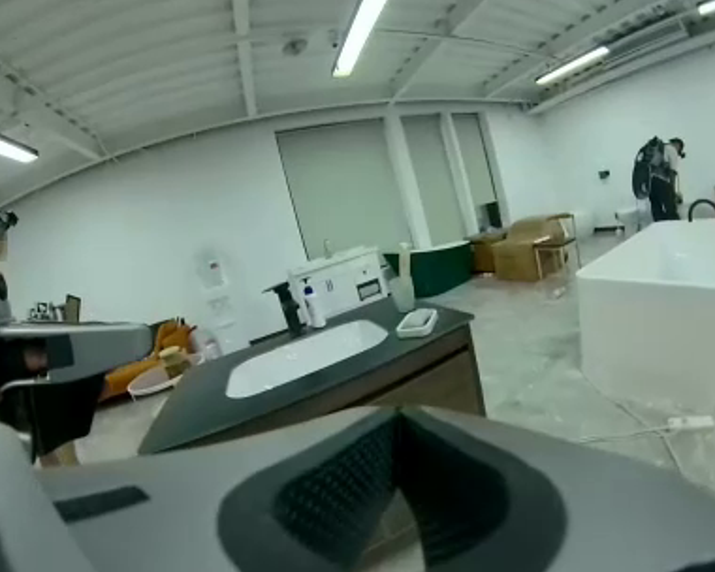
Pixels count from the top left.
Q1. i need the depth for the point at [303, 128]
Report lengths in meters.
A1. About 3.437m.

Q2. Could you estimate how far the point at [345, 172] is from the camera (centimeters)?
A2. About 365.6cm.

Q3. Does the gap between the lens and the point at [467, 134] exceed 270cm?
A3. Yes.

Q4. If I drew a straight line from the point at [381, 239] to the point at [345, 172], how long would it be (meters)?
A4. About 1.047m.

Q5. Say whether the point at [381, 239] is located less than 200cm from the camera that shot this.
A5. No.

